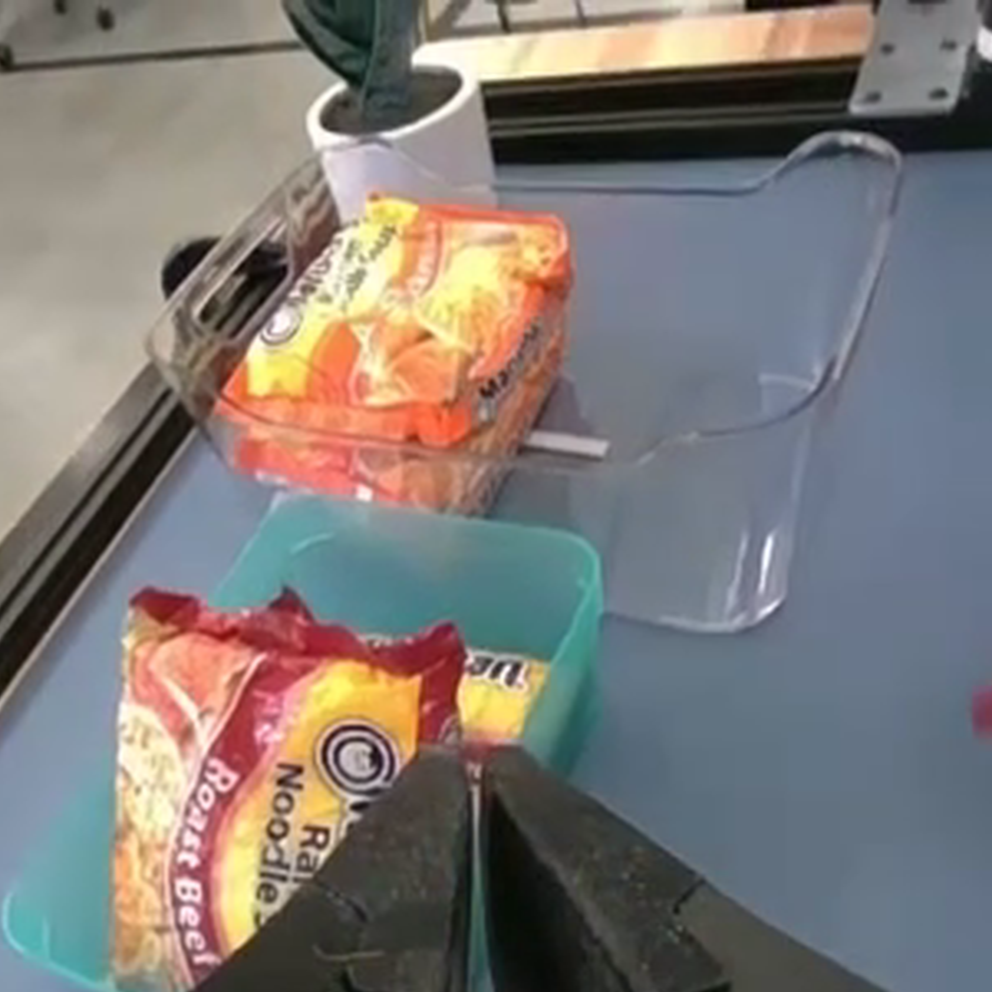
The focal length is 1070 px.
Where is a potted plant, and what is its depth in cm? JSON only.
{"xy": [400, 130], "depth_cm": 54.0}
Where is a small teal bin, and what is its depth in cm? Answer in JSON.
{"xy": [390, 571], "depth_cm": 38.9}
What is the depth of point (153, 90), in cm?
313.8
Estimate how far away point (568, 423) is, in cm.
47.3
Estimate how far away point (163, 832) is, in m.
0.300
